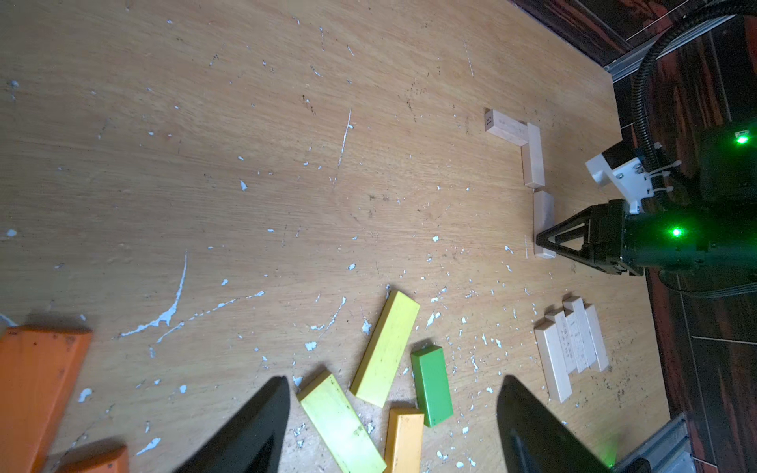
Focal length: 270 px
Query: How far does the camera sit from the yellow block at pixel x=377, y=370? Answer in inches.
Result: It's about 9.0 in away.
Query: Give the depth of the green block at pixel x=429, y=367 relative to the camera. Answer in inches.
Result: That's 9.9 in.
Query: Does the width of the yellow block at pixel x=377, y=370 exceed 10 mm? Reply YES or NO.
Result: YES
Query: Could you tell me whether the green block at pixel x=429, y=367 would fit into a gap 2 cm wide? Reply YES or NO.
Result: NO
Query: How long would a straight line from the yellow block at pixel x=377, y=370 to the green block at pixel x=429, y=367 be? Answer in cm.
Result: I'd say 5.6 cm.
